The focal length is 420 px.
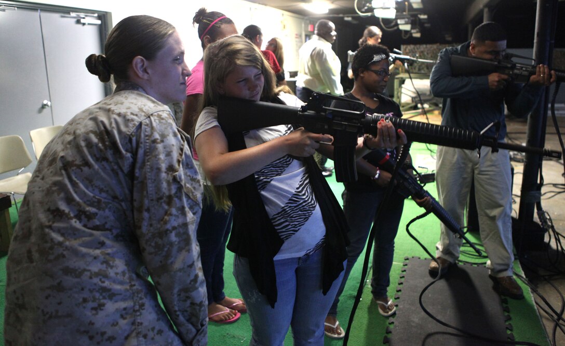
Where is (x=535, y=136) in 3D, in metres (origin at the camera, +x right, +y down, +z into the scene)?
(1.82, -0.27, 3.02)

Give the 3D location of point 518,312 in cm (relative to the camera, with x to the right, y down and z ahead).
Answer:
(134, 79, 238)

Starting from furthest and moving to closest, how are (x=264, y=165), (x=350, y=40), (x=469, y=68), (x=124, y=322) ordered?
(x=350, y=40) > (x=469, y=68) > (x=264, y=165) > (x=124, y=322)

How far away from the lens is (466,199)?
8.87 feet

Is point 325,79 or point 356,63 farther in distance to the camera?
point 325,79

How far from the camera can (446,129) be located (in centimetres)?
148

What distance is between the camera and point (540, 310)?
8.18ft

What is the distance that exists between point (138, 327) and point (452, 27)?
1527 centimetres

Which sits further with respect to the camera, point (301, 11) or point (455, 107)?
point (301, 11)

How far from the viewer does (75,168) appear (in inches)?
34.2

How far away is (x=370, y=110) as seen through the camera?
1.97 meters

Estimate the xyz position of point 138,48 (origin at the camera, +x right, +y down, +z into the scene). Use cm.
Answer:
(-33, -28, 96)

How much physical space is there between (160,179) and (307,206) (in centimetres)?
54

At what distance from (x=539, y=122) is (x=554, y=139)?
515 centimetres

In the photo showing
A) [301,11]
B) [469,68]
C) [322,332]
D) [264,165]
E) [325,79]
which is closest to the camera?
[264,165]

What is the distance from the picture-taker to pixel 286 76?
30.2 ft

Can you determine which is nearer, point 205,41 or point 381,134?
point 381,134

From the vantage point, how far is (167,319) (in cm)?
98

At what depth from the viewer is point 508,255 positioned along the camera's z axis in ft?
8.42

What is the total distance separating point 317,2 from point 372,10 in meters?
1.38

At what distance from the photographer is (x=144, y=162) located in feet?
2.91

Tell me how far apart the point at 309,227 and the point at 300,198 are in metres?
0.10

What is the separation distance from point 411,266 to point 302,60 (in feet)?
8.91
